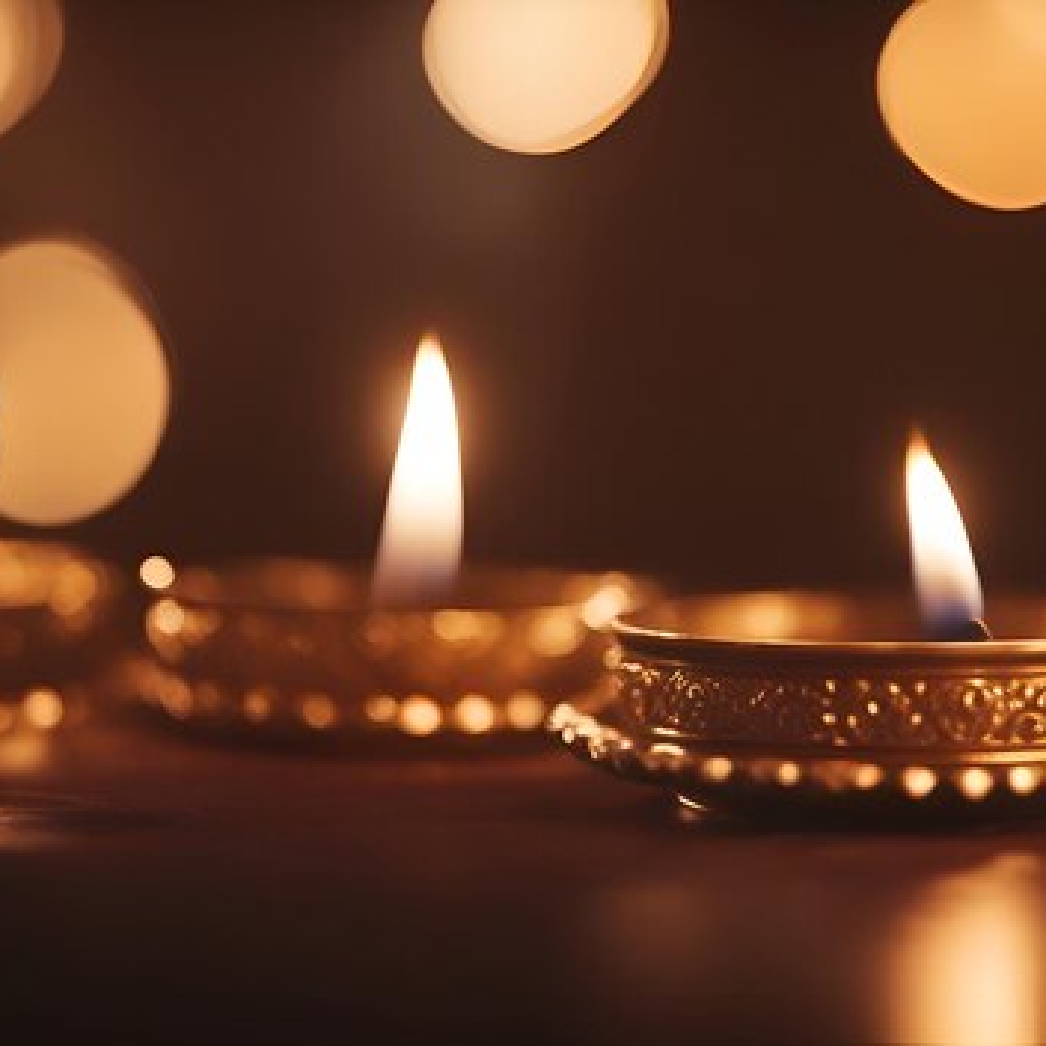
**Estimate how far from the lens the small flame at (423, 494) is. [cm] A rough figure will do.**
Somewhere near 41 centimeters.

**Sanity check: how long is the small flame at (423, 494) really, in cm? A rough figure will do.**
It measures roughly 3 centimeters.

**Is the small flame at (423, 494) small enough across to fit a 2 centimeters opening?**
yes

